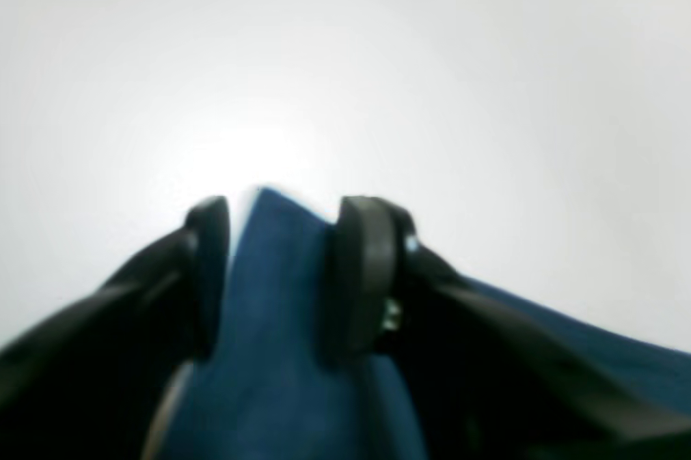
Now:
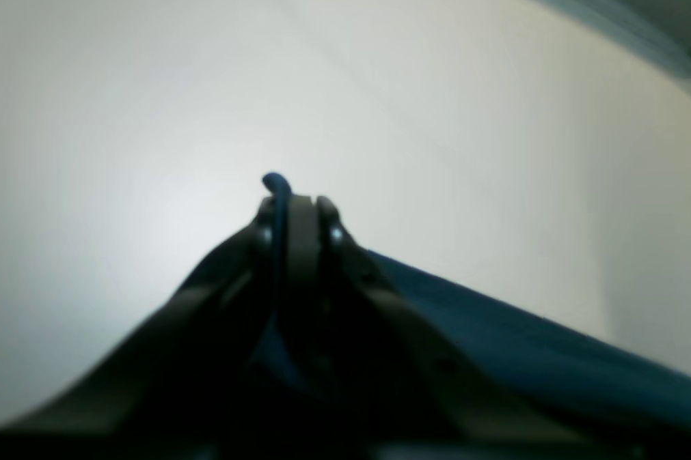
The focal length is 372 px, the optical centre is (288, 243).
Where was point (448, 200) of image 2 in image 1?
[587, 307]
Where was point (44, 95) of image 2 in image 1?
out of view
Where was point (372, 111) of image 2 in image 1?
[460, 141]
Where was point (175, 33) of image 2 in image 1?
[119, 16]
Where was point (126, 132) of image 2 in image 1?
[28, 237]
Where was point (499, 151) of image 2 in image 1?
[664, 197]
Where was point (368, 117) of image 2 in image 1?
[452, 155]
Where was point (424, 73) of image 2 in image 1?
[542, 55]
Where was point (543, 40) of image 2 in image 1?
out of view
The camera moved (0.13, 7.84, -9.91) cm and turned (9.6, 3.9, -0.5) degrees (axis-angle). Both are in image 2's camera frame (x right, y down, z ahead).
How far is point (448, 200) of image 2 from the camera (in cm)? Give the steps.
Same point in image 1: (587, 307)
Lens distortion: small
Corrected for the turn = (587, 307) rotated by (-9.6, -3.9, 0.5) degrees = (558, 371)
Disparity in y = 371 − 200 = 171 px
Pixels from centre = 371 − 243 = 128 px
Depth = (focal length × move down − pixels from centre × move ahead) / disparity = (372 × 7.84 − 128 × (-9.91)) / 171 = (2916.48 − (-1268.48)) / 171 = 4184.96 / 171 = 24.5 cm
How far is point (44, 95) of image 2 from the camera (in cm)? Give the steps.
Same point in image 1: out of view, so can't triangulate
Estimated depth ≈ 20.6 cm
